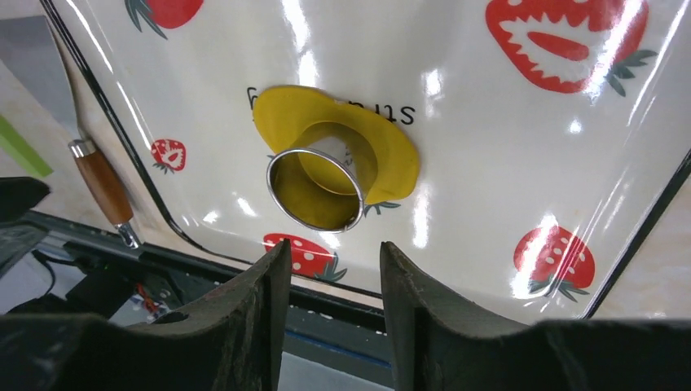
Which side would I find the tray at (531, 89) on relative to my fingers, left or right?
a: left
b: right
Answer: b
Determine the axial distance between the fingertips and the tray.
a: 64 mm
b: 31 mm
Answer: a
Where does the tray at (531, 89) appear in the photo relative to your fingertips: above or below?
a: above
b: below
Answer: a
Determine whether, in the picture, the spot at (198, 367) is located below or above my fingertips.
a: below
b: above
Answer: a
